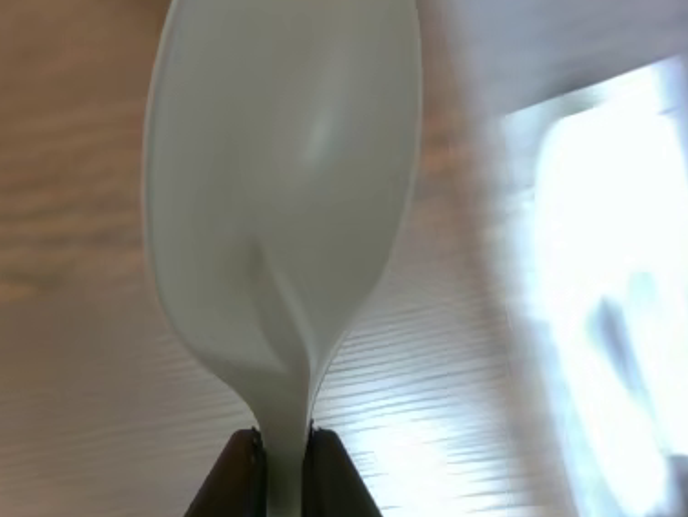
- What's the 3D distance the point at (72, 136) to the point at (552, 337) (cm)?
- approx. 22.3 centimetres
- Is the point at (650, 8) in excess of 15 centimetres from the lens? (Y/N)
- Y
- How far off is the point at (148, 22) from whoever took this picture (cm)?
- approx. 22.8 centimetres
- From the point at (148, 22), how far is the point at (10, 201) (cm)?
- approx. 9.5 centimetres
- distance from camera to the point at (210, 400) (cm)?
- approx. 26.4 centimetres
- Report the depth value at the point at (10, 201). Answer in cm.
- approx. 23.6 centimetres
